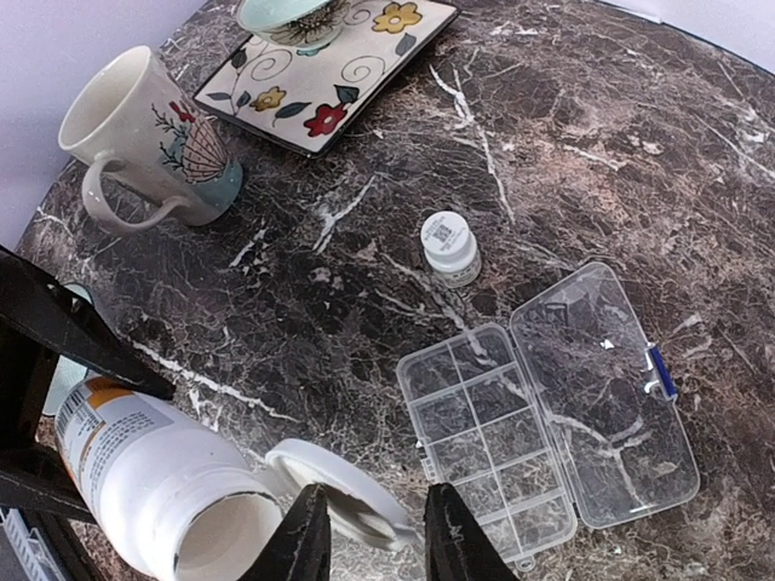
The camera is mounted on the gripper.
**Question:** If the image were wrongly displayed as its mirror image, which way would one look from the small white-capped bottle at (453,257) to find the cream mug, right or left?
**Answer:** right

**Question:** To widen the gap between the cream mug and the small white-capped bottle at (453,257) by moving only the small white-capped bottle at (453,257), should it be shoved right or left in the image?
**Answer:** right

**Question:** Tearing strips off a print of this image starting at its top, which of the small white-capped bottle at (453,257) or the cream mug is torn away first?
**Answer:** the cream mug

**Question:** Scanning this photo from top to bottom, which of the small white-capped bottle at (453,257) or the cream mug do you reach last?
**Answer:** the small white-capped bottle

